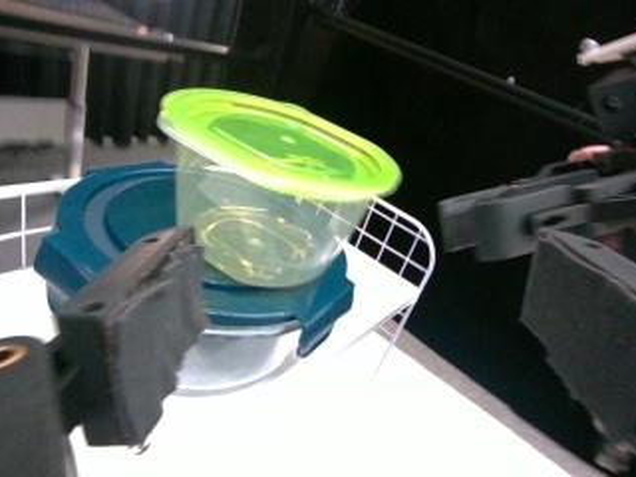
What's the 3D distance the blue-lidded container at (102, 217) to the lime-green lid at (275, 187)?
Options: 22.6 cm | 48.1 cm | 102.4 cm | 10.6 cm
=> 10.6 cm
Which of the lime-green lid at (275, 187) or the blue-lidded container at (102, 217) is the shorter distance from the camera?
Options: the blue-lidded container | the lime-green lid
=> the lime-green lid
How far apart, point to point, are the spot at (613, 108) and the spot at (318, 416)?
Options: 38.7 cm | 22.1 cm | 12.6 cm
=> 38.7 cm
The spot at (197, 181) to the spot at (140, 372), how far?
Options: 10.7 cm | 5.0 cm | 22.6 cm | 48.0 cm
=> 10.7 cm
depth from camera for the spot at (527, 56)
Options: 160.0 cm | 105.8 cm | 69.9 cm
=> 105.8 cm
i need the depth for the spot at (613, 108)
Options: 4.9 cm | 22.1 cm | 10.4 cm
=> 22.1 cm
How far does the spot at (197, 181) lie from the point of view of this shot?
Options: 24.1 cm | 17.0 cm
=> 17.0 cm
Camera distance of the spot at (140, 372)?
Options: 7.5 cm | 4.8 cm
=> 7.5 cm
